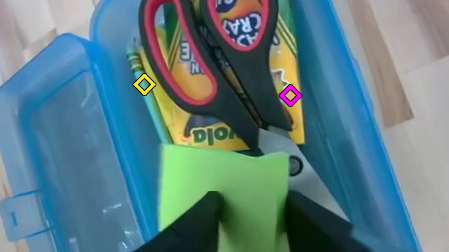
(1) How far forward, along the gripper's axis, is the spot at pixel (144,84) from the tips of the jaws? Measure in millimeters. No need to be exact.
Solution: 91
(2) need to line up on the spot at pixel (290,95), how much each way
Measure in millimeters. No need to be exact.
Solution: right: 24, then up: 35
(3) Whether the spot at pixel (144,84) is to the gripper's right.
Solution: No.
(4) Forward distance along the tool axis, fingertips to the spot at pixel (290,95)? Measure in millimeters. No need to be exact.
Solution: 52
